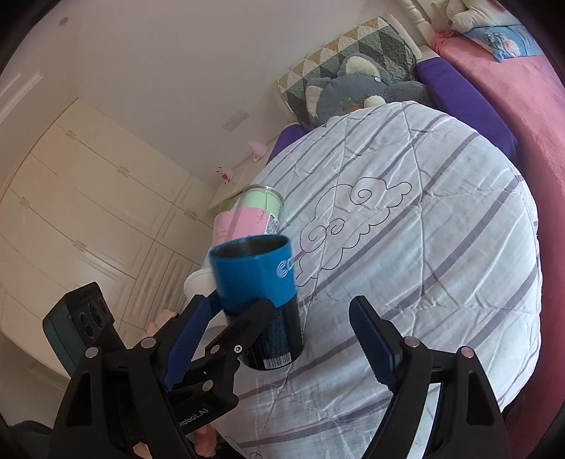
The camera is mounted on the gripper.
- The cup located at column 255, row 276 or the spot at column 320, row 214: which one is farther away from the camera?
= spot at column 320, row 214
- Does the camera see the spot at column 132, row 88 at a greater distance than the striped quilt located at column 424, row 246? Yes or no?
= Yes.
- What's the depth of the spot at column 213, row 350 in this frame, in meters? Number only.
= 0.109
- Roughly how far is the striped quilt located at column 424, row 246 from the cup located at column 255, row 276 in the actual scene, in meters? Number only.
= 0.129
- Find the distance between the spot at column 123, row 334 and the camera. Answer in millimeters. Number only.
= 1397
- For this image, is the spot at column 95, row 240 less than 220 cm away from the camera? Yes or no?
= Yes.
